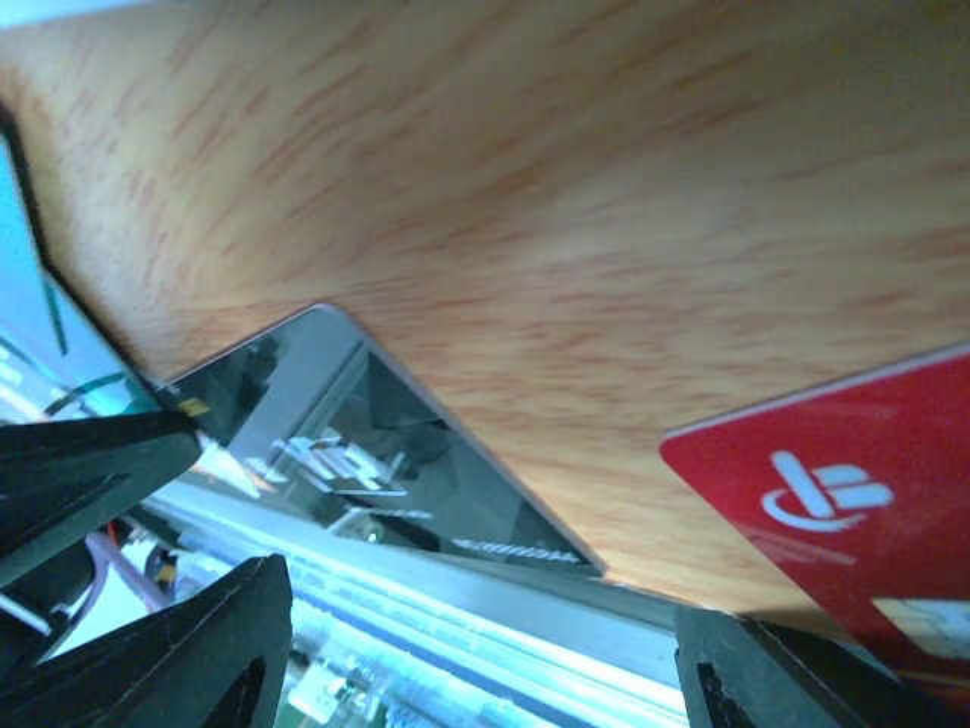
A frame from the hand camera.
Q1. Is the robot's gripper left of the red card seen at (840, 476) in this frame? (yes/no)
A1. yes

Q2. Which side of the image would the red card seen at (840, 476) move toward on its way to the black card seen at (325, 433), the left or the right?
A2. left

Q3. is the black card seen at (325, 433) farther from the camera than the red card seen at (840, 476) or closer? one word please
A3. farther

